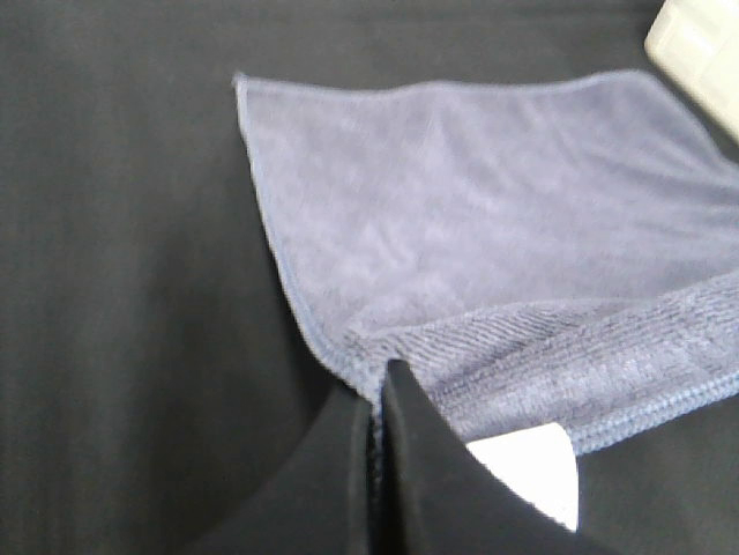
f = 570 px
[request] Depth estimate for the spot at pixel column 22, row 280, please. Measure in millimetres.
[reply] about 256 millimetres
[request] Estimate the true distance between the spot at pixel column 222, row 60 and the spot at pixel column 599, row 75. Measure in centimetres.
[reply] about 28.9 centimetres
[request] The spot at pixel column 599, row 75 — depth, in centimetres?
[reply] about 45.2 centimetres
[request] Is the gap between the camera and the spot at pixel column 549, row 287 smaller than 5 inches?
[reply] no
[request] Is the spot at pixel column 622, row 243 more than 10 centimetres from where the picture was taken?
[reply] yes
